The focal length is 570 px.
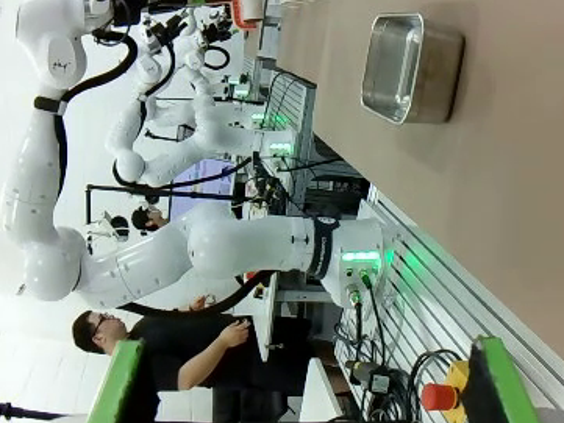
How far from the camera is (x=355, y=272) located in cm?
112.4

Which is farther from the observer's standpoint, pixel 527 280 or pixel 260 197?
pixel 260 197

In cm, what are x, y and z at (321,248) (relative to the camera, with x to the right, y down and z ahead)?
(7.7, 7.5, 112.4)

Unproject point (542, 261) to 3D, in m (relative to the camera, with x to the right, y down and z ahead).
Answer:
(0.213, 0.042, 0.429)

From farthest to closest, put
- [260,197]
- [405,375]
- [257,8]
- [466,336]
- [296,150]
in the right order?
[260,197] > [296,150] > [257,8] > [405,375] > [466,336]

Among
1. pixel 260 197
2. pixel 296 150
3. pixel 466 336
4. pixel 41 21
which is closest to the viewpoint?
pixel 466 336

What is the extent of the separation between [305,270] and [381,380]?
0.271 metres

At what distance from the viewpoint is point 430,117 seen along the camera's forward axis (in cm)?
61.4

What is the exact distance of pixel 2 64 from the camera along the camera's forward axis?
397.2 cm

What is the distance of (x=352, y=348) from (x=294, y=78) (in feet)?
5.089

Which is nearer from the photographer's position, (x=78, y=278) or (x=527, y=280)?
(x=527, y=280)

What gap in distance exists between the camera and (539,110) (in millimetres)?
448

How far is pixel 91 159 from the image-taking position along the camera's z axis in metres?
4.477

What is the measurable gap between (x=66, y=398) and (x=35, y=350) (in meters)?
0.573

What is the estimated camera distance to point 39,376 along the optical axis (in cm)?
364.0

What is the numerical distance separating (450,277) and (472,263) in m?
0.340

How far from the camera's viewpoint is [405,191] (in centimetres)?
72.2

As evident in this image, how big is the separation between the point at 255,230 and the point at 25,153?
1.482ft

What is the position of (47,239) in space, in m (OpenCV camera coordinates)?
(-0.419, 0.051, 0.954)

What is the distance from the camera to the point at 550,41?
433 mm

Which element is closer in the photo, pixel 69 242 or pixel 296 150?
pixel 69 242

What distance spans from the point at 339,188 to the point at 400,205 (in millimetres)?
1413

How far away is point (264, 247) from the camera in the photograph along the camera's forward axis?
1083 mm
